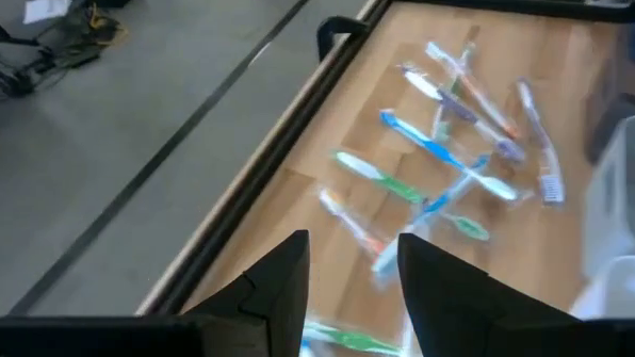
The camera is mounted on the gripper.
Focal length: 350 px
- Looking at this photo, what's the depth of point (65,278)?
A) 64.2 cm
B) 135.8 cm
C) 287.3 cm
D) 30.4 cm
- B) 135.8 cm
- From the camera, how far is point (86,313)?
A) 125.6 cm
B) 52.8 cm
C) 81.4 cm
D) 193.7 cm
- A) 125.6 cm
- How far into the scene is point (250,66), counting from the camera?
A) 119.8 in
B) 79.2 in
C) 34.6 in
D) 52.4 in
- B) 79.2 in
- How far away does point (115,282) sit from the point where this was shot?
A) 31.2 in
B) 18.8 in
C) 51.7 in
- C) 51.7 in
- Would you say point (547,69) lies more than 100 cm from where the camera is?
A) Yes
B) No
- B) No
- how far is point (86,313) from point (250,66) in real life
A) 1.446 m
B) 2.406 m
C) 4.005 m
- A) 1.446 m
